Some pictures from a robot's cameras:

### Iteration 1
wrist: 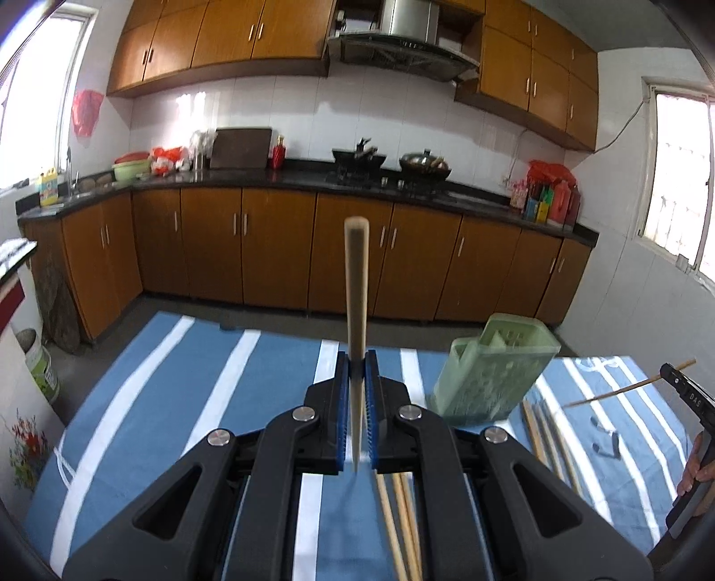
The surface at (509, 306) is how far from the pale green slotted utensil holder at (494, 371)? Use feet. 5.4 feet.
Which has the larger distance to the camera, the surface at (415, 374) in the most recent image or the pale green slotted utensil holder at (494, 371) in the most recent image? The surface at (415, 374) in the most recent image.
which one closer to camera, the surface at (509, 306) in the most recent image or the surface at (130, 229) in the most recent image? The surface at (130, 229) in the most recent image.

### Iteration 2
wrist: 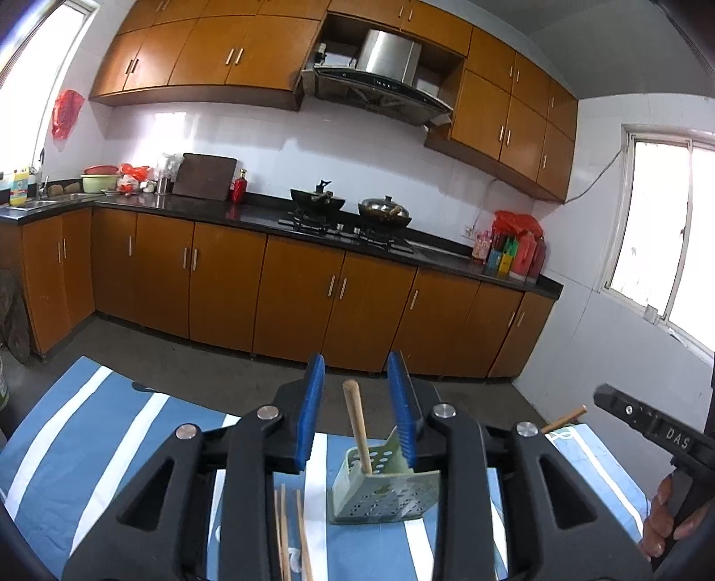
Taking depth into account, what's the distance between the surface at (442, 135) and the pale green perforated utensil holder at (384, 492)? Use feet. 5.8 feet.
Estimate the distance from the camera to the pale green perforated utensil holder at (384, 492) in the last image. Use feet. 0.7 feet.
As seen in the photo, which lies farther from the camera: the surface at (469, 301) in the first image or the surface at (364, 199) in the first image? The surface at (469, 301) in the first image.
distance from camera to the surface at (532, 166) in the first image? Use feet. 5.5 feet.
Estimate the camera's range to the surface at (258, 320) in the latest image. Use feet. 4.5 feet.
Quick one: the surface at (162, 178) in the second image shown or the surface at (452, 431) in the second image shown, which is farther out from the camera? The surface at (162, 178) in the second image shown.
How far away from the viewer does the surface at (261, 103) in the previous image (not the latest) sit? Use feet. 4.9 feet.
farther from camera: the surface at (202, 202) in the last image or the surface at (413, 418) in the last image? The surface at (202, 202) in the last image.
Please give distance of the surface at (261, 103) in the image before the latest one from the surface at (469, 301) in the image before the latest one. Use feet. 6.3 feet.
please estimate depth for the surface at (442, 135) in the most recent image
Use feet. 4.8 feet.
